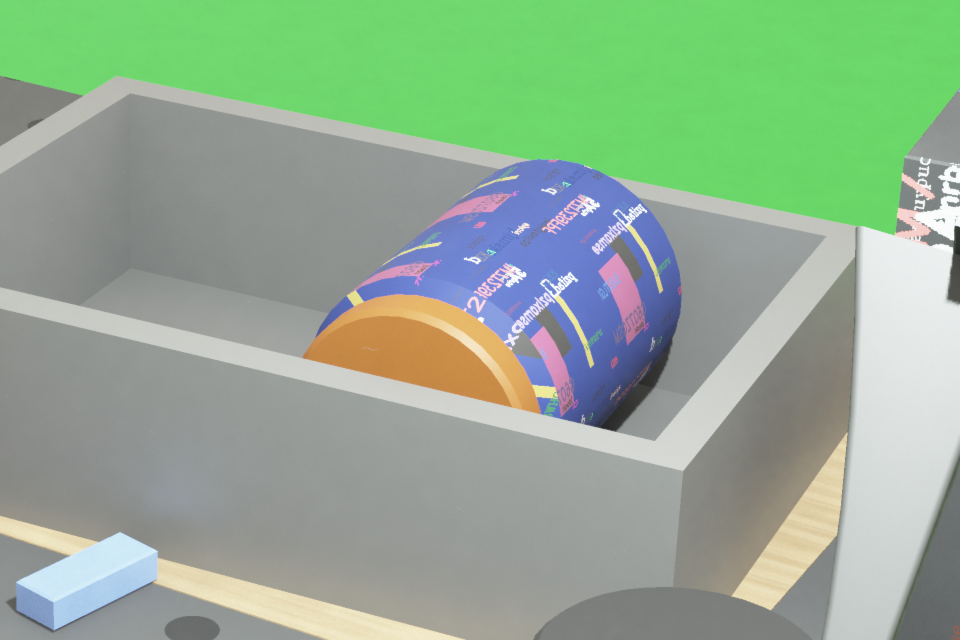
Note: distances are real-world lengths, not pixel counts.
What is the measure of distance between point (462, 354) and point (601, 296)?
7.4cm

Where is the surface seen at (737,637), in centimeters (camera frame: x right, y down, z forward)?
(6.3, 7.7, 70.3)

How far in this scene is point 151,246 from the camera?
1.107 metres

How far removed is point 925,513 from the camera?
1.441ft

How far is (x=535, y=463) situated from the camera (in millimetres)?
850

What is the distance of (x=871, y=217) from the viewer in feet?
11.437

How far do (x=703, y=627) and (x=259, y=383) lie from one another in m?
0.218

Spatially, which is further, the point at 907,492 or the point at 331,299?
the point at 331,299

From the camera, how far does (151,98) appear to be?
3.549 ft

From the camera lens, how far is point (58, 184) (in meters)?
1.048

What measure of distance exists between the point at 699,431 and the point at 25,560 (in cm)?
22.2

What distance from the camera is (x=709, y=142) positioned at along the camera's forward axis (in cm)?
368.5

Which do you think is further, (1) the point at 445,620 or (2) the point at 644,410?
(2) the point at 644,410

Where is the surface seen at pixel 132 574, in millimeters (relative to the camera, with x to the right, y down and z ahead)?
(-108, 79, 897)

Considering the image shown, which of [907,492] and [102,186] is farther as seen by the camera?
[102,186]

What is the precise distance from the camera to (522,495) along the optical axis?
0.857 metres

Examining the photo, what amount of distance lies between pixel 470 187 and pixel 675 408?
0.109 metres
